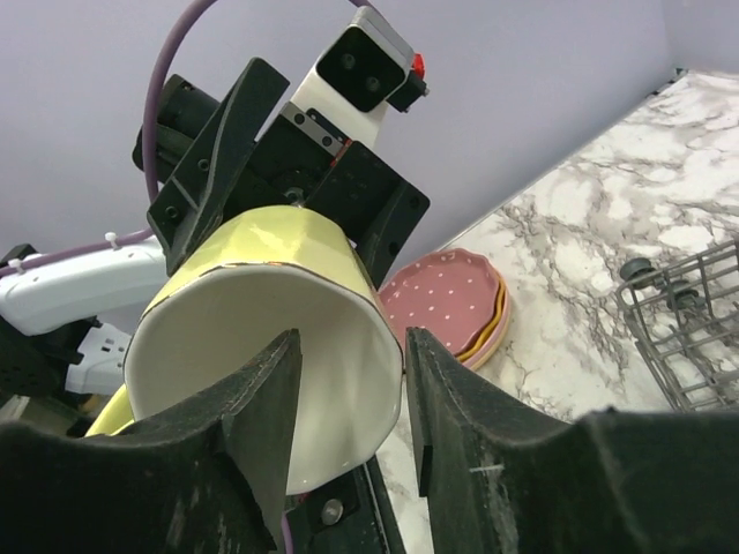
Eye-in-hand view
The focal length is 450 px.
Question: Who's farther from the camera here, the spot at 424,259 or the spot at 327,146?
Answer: spot at 424,259

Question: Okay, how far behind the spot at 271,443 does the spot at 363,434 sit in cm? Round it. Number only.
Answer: 5

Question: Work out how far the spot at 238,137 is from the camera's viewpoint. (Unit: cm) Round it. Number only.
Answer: 22

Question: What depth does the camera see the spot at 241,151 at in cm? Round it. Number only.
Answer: 21

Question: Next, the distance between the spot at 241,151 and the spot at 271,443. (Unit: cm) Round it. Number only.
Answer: 15

